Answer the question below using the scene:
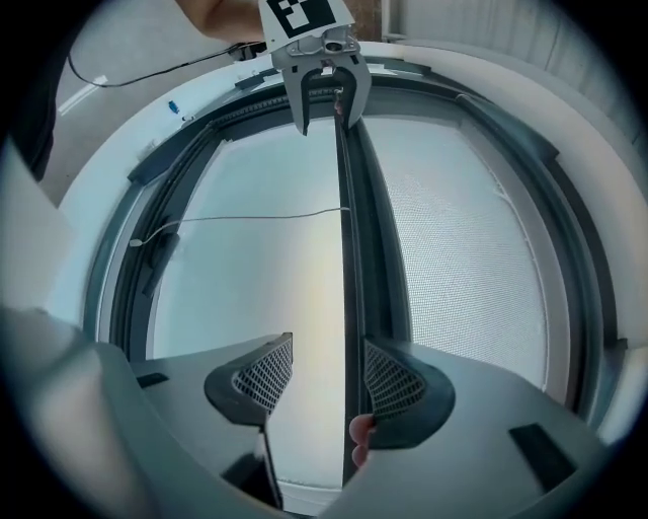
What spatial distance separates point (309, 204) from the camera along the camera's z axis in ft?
0.760

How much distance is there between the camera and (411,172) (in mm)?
234

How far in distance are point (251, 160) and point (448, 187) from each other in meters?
0.418

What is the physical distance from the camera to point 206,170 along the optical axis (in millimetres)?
324

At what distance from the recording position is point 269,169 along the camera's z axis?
277 millimetres

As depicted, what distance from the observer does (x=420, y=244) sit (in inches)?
7.53

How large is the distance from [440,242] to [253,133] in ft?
1.827

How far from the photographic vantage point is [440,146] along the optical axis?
259mm

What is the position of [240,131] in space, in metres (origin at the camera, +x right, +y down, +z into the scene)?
(-0.266, -0.395, 0.350)

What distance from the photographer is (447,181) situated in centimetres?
22.2

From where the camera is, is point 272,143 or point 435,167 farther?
point 272,143

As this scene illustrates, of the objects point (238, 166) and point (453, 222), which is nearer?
point (453, 222)

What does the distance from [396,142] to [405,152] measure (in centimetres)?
4.3

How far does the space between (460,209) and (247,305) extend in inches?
14.47

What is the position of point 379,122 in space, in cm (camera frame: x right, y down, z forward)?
(13.8, -36.3, 31.1)

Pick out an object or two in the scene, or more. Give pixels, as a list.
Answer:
- bar [346,234]

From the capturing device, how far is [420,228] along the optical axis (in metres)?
0.199
